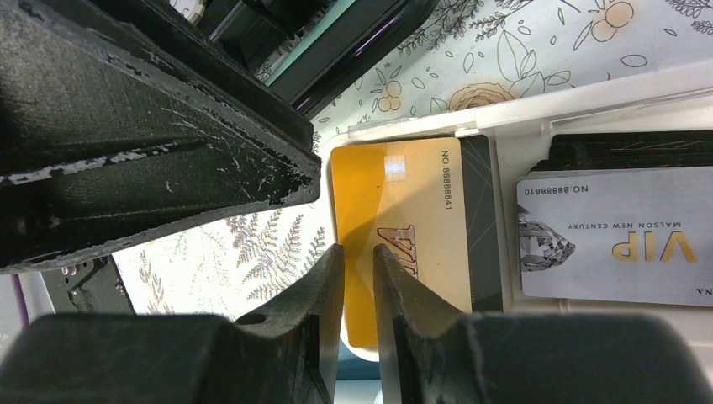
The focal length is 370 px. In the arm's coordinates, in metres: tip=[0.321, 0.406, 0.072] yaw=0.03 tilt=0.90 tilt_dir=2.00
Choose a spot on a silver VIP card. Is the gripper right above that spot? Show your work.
Silver VIP card: pixel (615, 226)
Spot straight below the gripper: (361, 249)
Offset right in the picture ≈ 0.095 m
Offset up in the picture ≈ 0.008 m
Picture right, in the arm's axes = (cos(yaw), sin(yaw)) = (cos(0.03), sin(0.03)) = (1.000, 0.030)
Picture up, in the arm's axes = (-sin(yaw), cos(yaw)) = (-0.030, 1.000)
Move = offset right · picture right + offset up · picture up = 0.095 · (1.000, 0.030) + 0.008 · (-0.030, 1.000) = (0.095, 0.011) m
Goal = tip + move = (0.321, 0.406) + (0.095, 0.011) = (0.416, 0.417) m
Distance to move = √(0.095² + 0.011²) = 0.096 m
Lined up (within 0.02 m)? 0.096 ≥ 0.02, so no
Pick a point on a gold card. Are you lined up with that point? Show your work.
Gold card: pixel (397, 178)
Spot straight below the gripper: (361, 249)
Offset right in the picture ≈ 0.013 m
Offset up in the picture ≈ 0.030 m
Picture right, in the arm's axes = (cos(yaw), sin(yaw)) = (cos(0.03), sin(0.03)) = (1.000, 0.030)
Picture up, in the arm's axes = (-sin(yaw), cos(yaw)) = (-0.030, 1.000)
Move = offset right · picture right + offset up · picture up = 0.013 · (1.000, 0.030) + 0.030 · (-0.030, 1.000) = (0.012, 0.030) m
Goal = tip + move = (0.321, 0.406) + (0.012, 0.030) = (0.333, 0.436) m
Distance to move = √(0.012² + 0.030²) = 0.032 m
Lined up (within 0.02 m)? 0.032 ≥ 0.02, so no
